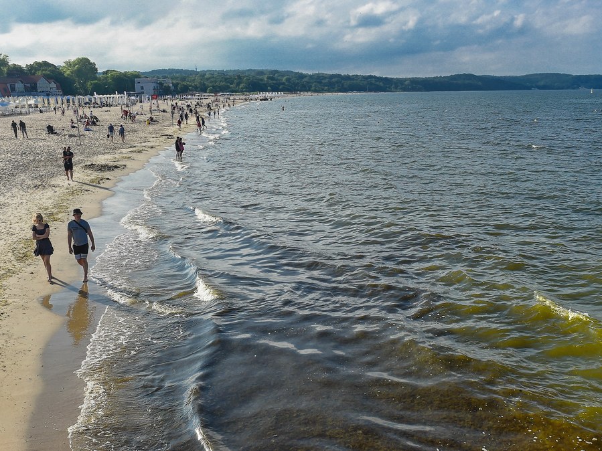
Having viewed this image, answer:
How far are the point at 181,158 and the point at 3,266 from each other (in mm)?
25589

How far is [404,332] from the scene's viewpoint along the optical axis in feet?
35.0

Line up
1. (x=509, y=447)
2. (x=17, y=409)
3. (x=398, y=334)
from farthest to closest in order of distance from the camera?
1. (x=398, y=334)
2. (x=17, y=409)
3. (x=509, y=447)

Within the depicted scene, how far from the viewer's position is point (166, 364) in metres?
9.90

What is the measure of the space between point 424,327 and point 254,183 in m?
19.2

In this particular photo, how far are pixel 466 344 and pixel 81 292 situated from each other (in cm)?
936

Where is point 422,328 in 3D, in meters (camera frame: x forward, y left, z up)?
(10.90, -2.60, -2.19)

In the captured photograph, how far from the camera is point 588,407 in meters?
7.92

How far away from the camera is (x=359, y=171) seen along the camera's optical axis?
31.3 meters

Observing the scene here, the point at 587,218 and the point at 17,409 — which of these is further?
the point at 587,218

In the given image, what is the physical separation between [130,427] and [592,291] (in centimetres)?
1075

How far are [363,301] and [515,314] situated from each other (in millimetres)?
3466

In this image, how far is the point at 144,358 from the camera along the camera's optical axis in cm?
1010

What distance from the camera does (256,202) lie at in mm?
24043

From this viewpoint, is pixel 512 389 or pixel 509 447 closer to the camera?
pixel 509 447

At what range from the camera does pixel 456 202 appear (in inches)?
865

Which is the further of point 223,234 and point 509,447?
point 223,234

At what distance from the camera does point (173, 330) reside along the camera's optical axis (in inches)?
446

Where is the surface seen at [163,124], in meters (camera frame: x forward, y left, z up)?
(72.20, 18.70, 13.79)

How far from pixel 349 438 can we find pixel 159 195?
2050 cm

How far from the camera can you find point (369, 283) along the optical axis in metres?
13.4

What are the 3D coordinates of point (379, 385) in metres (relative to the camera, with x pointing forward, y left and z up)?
(8.80, -1.34, -2.73)

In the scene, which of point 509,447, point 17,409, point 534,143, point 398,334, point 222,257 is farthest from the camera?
point 534,143
